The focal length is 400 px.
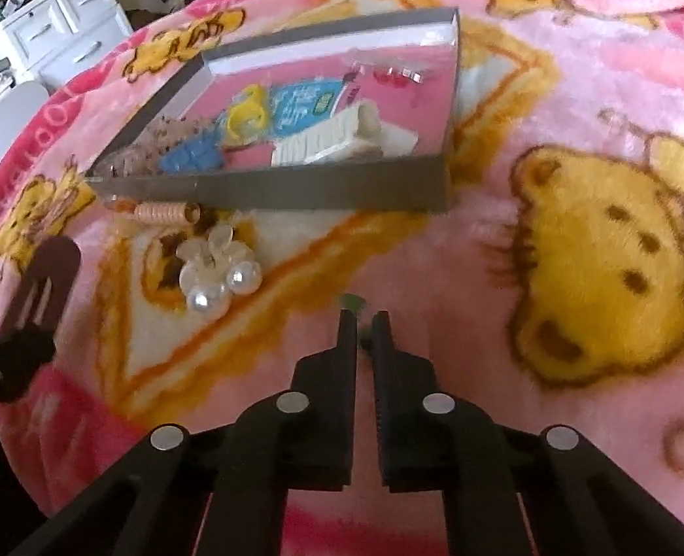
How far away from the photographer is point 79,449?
0.595 ft

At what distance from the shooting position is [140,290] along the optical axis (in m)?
0.241

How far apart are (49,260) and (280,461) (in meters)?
0.187

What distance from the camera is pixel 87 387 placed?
0.203 metres

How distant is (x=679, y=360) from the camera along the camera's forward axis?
11.7 cm

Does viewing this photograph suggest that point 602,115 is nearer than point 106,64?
Yes

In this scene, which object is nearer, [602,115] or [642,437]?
[642,437]

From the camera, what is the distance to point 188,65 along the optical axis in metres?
0.390

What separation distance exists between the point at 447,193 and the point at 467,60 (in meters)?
0.174

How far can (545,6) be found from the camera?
1.037 feet

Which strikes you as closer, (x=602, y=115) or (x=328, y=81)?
(x=602, y=115)

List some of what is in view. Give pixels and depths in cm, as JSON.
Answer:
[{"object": "white comb", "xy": [327, 135], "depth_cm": 20.2}, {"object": "tray", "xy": [300, 190], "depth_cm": 22.8}]

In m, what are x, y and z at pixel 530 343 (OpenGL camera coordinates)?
(0.076, -0.029, -0.151)

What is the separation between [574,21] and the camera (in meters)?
0.281

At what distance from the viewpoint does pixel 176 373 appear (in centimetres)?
19.4

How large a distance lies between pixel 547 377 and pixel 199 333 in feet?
0.556

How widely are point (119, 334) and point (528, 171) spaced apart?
0.266 metres

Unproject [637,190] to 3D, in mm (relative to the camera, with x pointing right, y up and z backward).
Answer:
(161, 43, -172)
